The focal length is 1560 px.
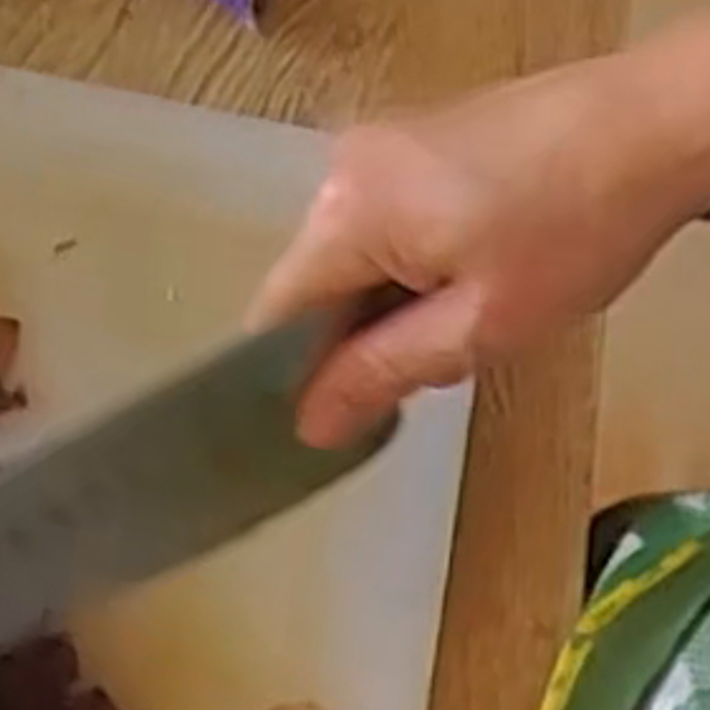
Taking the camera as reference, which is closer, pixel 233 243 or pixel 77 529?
pixel 77 529

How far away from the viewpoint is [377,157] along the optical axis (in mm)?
369

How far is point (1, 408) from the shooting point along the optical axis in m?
0.49

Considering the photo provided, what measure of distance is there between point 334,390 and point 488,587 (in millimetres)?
137

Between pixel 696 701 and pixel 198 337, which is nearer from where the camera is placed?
pixel 696 701

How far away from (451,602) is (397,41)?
0.21m

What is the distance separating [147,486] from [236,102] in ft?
0.67

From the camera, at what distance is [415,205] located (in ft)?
1.20

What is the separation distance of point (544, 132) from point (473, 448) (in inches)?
6.75

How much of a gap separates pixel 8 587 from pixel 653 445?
75.9cm

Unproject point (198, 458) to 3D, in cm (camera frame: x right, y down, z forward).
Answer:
(-3.9, 2.6, 39.1)

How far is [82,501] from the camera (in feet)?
1.24

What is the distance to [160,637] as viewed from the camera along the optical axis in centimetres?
46.7

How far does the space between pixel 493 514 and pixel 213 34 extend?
19.5cm

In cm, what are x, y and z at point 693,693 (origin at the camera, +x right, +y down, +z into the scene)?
(7.7, 7.7, 38.1)

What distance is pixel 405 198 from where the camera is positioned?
0.36m

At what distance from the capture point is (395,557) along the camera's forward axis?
1.629 ft

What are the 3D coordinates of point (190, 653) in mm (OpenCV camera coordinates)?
(-49, 87, 469)

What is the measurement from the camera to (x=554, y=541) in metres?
0.51

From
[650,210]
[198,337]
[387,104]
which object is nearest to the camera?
[650,210]

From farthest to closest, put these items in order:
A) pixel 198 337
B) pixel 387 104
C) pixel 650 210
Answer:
1. pixel 387 104
2. pixel 198 337
3. pixel 650 210

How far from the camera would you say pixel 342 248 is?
37.0 cm

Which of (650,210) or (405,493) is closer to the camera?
(650,210)
